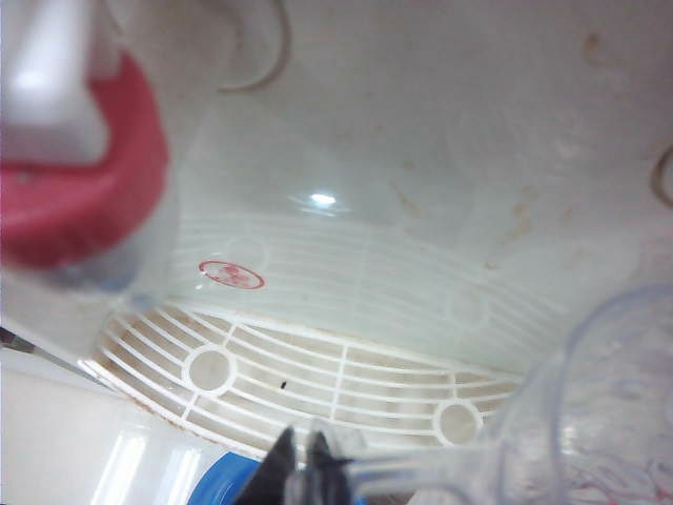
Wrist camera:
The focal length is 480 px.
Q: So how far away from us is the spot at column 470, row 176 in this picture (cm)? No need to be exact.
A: ~10 cm.
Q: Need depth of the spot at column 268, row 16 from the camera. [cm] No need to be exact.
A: ~8 cm.
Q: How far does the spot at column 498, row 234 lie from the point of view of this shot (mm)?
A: ~122 mm.
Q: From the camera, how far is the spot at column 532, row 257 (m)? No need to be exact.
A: ~0.13 m.
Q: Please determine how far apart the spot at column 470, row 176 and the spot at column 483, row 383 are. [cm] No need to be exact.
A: ~16 cm.
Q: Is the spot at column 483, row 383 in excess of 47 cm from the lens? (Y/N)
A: N.
